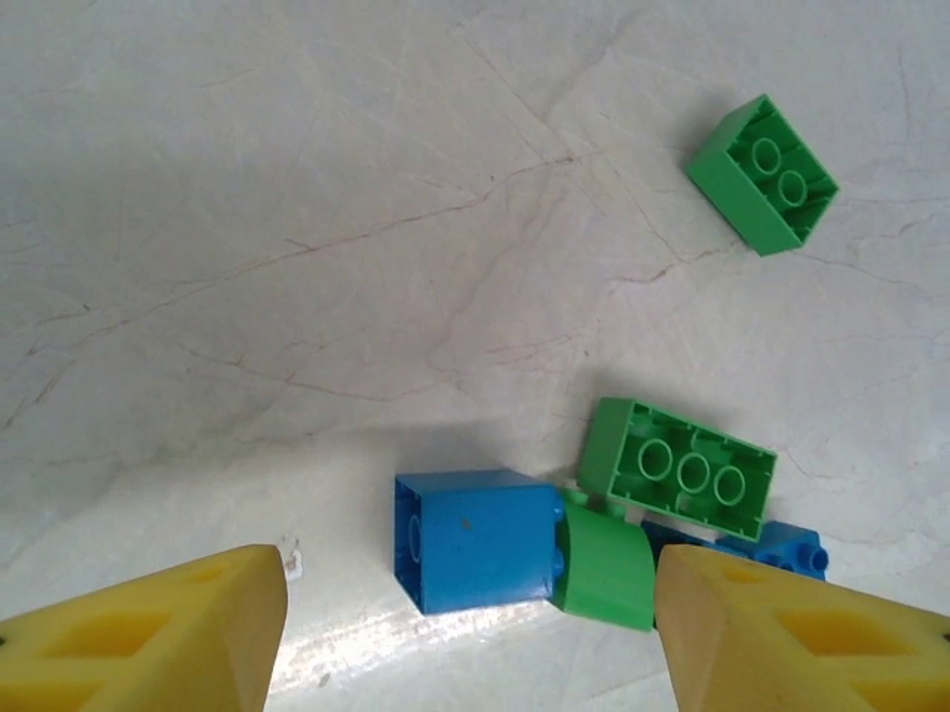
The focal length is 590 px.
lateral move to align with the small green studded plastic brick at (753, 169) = right by 102 millimeters
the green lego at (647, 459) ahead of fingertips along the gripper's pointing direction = 89 millimeters
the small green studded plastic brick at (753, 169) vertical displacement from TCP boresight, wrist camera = up by 42 millimeters
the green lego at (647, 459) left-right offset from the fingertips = right by 59 millimeters
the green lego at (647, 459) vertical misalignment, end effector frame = down by 42 millimeters
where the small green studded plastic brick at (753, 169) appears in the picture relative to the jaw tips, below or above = above
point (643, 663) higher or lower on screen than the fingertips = lower
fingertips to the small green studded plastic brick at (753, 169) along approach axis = 147 millimeters
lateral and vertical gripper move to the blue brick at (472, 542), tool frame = right by 1 millimeter / down by 39 millimeters
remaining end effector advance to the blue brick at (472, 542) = 49 millimeters
